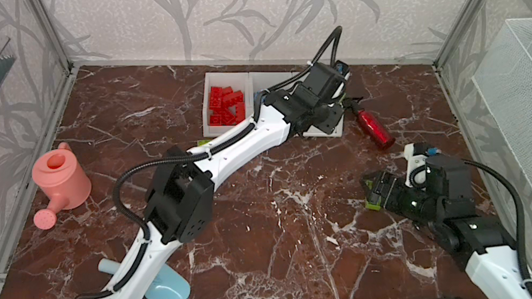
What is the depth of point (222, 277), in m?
0.833
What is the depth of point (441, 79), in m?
1.241
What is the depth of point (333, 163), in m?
1.011
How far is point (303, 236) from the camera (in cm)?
88.6
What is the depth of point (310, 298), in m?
0.806
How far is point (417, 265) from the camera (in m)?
0.847
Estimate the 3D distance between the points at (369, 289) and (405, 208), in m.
0.226
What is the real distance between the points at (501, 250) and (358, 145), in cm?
51.0
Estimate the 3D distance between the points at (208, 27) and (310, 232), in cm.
64.1
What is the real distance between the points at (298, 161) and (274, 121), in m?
0.392
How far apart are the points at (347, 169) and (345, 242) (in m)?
0.188
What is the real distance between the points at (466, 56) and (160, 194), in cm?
100.7
